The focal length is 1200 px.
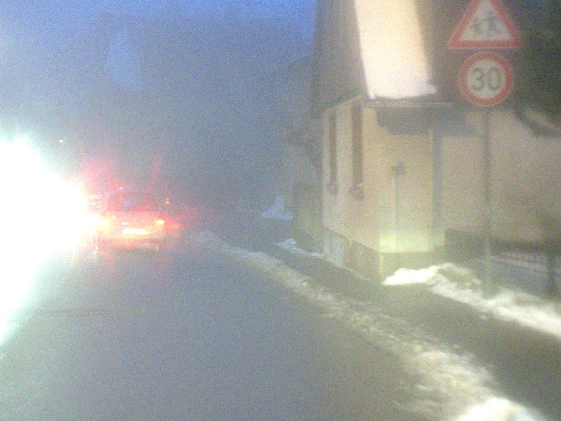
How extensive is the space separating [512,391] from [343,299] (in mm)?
6834

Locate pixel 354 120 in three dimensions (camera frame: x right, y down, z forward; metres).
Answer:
(1.22, -1.48, 19.96)

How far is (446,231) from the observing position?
16.5 metres

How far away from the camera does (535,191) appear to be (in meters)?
16.5

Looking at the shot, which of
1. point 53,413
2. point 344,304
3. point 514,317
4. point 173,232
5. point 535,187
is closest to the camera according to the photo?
point 53,413

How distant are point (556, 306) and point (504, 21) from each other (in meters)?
3.24

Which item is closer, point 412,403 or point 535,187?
point 412,403

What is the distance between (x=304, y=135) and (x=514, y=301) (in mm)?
13061

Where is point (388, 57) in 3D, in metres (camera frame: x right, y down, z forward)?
(1.50, -2.12, 16.68)

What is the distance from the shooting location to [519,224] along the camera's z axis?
54.3 ft

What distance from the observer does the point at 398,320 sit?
1244 cm

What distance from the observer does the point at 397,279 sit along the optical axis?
16401 millimetres

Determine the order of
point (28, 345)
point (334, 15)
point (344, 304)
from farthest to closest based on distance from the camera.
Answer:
1. point (334, 15)
2. point (344, 304)
3. point (28, 345)

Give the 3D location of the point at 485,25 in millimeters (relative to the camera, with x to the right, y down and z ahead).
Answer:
(2240, -2001, 13090)

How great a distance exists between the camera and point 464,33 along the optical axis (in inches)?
515

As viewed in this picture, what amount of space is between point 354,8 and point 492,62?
22.3 feet

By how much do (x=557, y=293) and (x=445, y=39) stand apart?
204 inches

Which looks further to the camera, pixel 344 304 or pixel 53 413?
pixel 344 304

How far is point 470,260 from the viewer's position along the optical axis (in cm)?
1601

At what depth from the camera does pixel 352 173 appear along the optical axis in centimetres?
2033

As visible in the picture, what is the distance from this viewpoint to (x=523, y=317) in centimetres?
1233

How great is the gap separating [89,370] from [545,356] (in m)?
3.76

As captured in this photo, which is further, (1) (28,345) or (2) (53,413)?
(1) (28,345)
